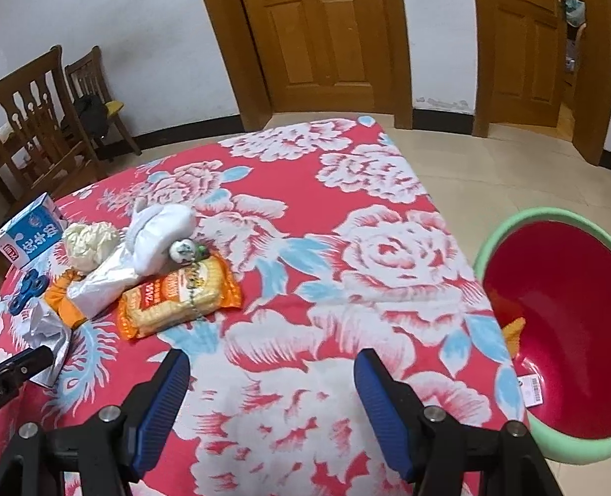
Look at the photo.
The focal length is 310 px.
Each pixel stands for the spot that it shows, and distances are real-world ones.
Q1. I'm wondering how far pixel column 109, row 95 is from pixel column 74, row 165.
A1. 109.3 cm

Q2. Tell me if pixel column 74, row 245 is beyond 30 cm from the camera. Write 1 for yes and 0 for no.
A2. 0

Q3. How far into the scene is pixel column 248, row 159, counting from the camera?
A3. 35.2 cm

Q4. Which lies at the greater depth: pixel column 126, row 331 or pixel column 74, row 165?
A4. Pixel column 74, row 165

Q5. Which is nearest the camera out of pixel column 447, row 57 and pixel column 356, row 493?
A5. Pixel column 356, row 493

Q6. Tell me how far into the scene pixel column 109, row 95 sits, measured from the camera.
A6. 160.9 cm

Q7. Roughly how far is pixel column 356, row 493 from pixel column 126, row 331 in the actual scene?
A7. 18.8 cm

